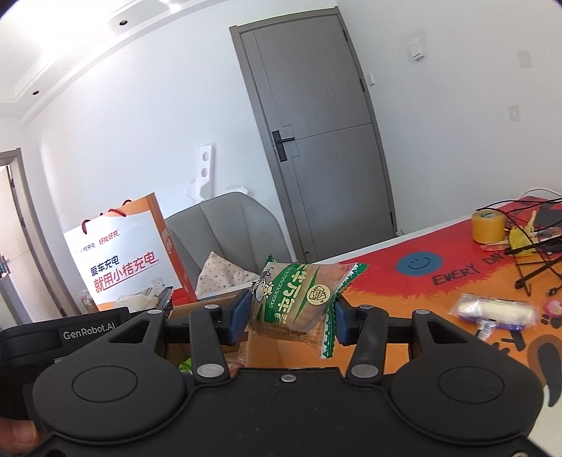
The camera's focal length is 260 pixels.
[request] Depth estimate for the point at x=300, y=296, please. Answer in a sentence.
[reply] The camera sees the point at x=300, y=296 at a depth of 0.13 meters.
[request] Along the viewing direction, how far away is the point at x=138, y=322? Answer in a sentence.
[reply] The camera is separated from the point at x=138, y=322 by 0.08 meters.
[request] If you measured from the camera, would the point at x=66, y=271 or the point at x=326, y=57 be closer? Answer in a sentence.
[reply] Comparing the point at x=66, y=271 with the point at x=326, y=57, the nearer to the camera is the point at x=326, y=57.
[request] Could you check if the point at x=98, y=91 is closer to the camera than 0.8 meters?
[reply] no
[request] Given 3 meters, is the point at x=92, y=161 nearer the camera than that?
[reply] yes
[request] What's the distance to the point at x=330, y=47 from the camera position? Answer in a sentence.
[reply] The point at x=330, y=47 is at a depth of 1.60 meters.
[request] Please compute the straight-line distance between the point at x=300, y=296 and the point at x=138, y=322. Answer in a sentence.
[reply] The point at x=138, y=322 lies at a distance from the point at x=300, y=296 of about 0.08 meters.
